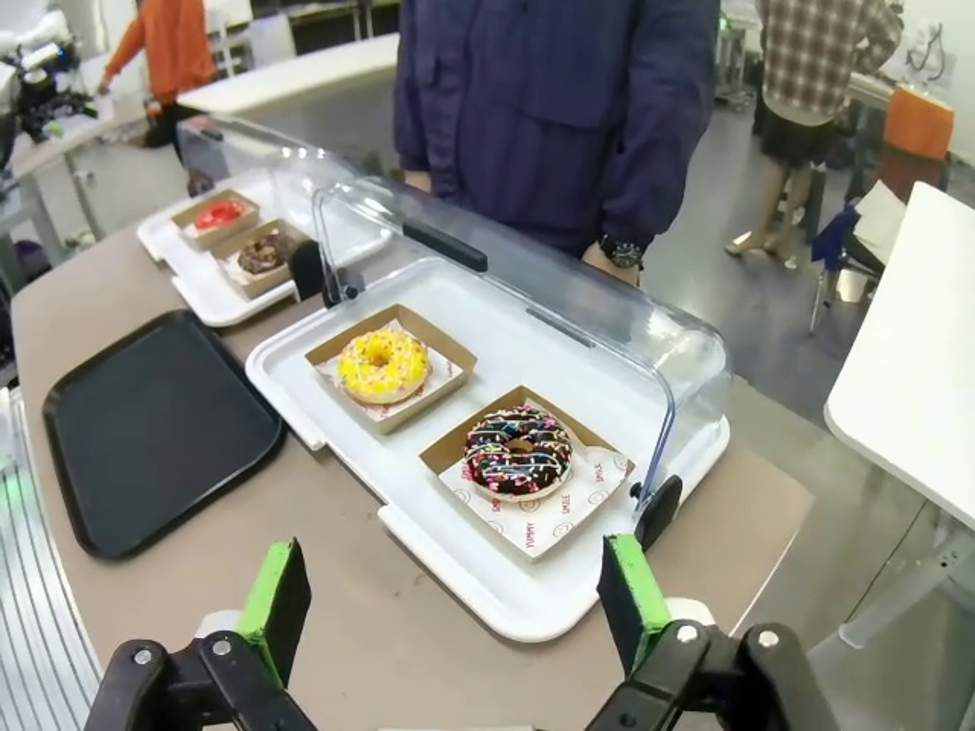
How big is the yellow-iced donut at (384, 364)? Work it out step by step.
Physical span ~ 9.4 cm
Edges: (338, 367), (428, 367)
Apparent span = 428 - 338 = 90 px
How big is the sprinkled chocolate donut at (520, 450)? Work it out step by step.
Physical span ~ 8.8 cm
Edges: (471, 470), (568, 438)
Apparent span = sqrt((568 - 471)**2 + (470 - 438)**2) = 102 px
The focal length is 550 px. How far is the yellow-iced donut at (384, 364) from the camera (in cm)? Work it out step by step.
Depth = focal length * physical span / apparent span = 550 * 9.4 / 90 = 57.4 cm
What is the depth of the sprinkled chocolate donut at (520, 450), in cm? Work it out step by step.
Depth = focal length * physical span / apparent span = 550 * 8.8 / 102 = 47.5 cm
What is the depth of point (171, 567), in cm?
42.3
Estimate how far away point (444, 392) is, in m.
0.554
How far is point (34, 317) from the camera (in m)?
0.724
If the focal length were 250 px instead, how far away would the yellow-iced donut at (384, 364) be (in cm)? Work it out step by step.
Depth = focal length * physical span / apparent span = 250 * 9.4 / 90 = 26.1 cm
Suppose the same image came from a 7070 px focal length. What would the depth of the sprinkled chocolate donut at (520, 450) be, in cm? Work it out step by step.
Depth = focal length * physical span / apparent span = 7070 * 8.8 / 102 = 610.0 cm
